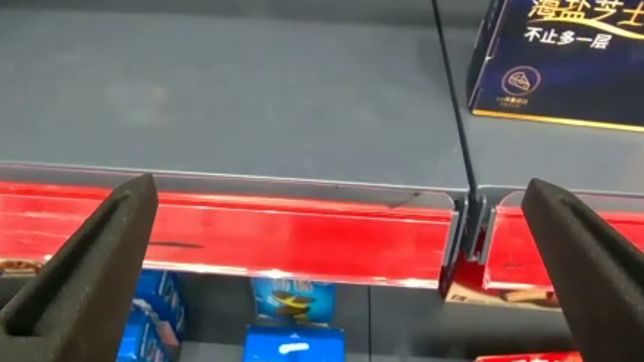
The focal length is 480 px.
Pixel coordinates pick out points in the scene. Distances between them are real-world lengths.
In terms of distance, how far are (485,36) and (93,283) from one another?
0.698 feet

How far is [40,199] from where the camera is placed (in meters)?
0.220

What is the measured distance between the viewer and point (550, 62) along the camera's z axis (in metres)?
0.228

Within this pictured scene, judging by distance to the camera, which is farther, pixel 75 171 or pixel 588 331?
pixel 75 171

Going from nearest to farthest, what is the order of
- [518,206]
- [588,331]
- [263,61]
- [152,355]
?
[588,331] → [518,206] → [263,61] → [152,355]

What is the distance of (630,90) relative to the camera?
23.3 cm

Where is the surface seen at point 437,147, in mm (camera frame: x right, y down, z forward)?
(57, -16, 242)

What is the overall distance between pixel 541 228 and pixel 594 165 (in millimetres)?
142

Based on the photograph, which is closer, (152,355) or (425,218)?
(425,218)

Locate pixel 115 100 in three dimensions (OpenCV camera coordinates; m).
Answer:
(-0.113, -0.044, 0.261)

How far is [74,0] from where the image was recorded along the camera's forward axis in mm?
331

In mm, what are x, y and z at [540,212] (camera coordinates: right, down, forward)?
(53, 8, 117)

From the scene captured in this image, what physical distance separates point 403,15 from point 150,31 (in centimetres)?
16.5

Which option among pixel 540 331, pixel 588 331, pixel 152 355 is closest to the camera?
pixel 588 331

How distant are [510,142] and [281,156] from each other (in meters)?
0.115

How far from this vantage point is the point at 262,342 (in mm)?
467

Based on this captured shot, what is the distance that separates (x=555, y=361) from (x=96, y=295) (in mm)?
509

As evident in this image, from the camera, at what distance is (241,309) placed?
2.070ft

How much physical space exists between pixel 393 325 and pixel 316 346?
0.196m

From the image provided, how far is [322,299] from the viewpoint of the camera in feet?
1.891

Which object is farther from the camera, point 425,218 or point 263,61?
point 263,61

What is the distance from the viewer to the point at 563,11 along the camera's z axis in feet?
0.691

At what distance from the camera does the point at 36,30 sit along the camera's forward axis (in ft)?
1.004
